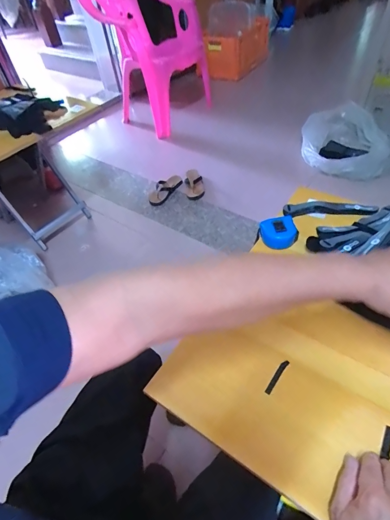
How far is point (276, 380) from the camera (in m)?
0.480
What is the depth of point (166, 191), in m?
1.615
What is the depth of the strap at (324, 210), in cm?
70.6
